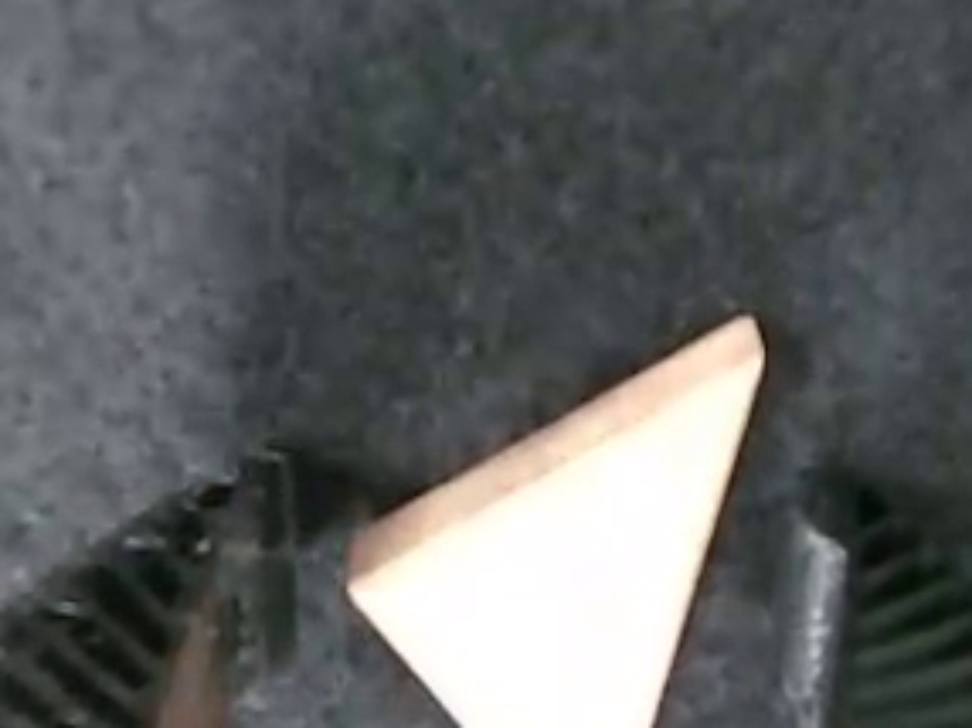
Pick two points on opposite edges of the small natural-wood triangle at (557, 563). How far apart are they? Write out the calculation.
Physical span: about 2.4 cm
Opposite edges: (393, 512), (688, 605)
Span in pixels = sqrt((688 - 393)^2 + (605 - 512)^2) = 309 px
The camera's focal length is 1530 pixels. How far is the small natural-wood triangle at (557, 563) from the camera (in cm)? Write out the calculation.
Depth = focal length * physical span / span in pixels = 1530 * 2.4 / 309 = 11.9 cm
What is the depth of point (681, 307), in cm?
10.7
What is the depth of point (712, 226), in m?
0.104
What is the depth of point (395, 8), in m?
0.098
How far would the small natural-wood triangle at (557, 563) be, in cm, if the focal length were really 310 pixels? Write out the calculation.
Depth = focal length * physical span / span in pixels = 310 * 2.4 / 309 = 2.4 cm
